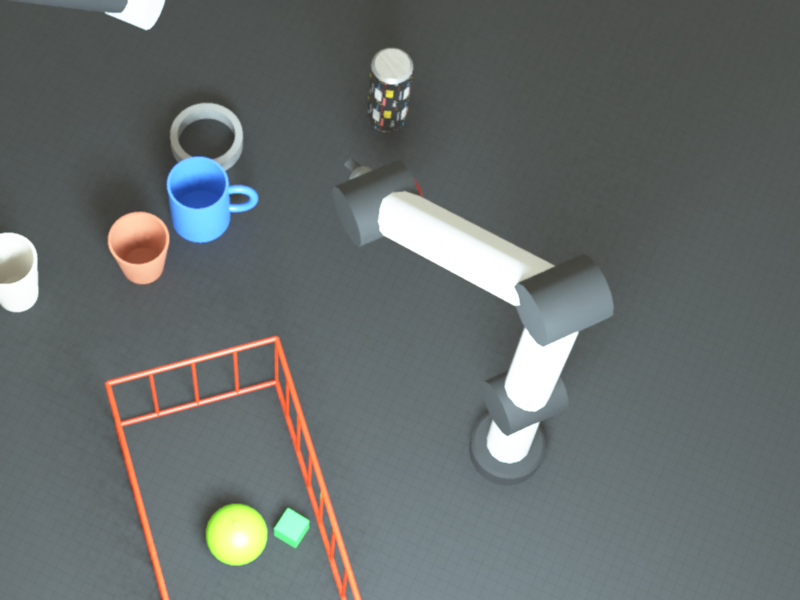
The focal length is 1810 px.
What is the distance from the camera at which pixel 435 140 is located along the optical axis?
2.42m

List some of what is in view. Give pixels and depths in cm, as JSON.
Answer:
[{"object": "mug", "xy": [203, 199], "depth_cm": 235.8}]

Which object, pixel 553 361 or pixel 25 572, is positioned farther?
pixel 25 572

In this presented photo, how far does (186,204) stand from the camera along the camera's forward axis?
235.4cm

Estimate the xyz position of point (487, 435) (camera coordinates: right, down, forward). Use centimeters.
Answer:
(10.7, 16.6, 221.7)

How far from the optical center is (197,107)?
239.0 centimetres

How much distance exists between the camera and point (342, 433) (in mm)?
2244

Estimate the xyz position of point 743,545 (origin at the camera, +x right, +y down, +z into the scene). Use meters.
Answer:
(0.421, 0.301, 2.217)

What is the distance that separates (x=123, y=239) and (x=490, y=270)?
0.64 m

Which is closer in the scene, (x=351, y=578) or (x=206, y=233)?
(x=351, y=578)

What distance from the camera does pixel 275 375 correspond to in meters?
2.24

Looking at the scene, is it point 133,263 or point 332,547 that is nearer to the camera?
point 332,547

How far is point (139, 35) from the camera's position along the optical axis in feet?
8.06

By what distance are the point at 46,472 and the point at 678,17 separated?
1.07 meters

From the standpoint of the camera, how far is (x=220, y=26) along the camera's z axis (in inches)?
97.26

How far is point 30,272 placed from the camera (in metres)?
2.20

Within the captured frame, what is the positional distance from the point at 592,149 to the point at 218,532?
2.416 ft

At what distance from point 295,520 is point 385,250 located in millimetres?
391
